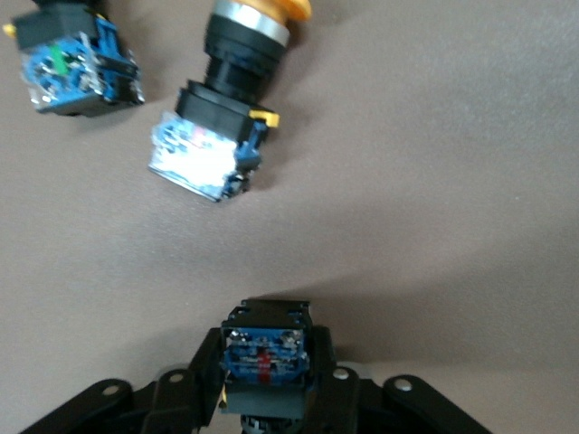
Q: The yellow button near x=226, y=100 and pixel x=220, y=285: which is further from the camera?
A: Farther: pixel x=220, y=285
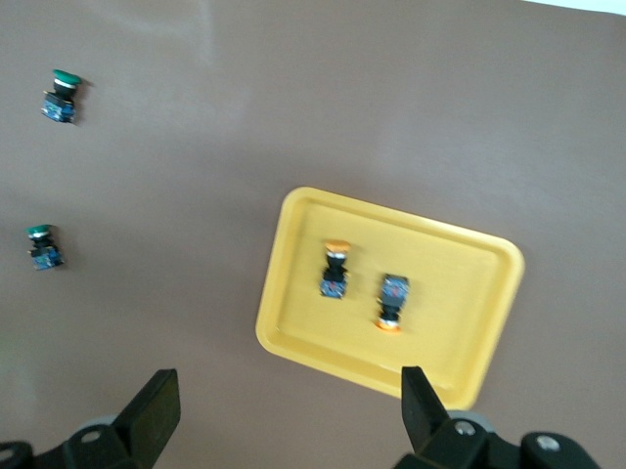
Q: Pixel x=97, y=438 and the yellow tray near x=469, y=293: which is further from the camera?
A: Farther: the yellow tray near x=469, y=293
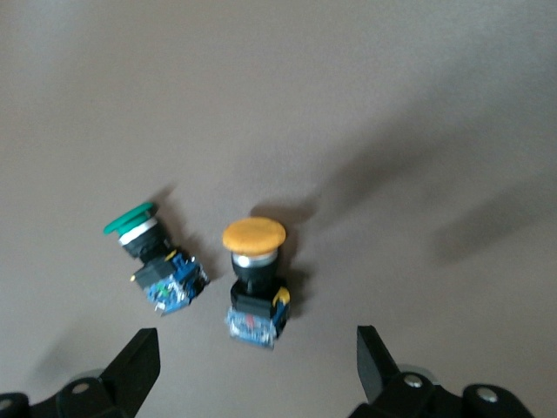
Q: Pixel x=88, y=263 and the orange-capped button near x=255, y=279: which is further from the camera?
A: Farther: pixel x=88, y=263
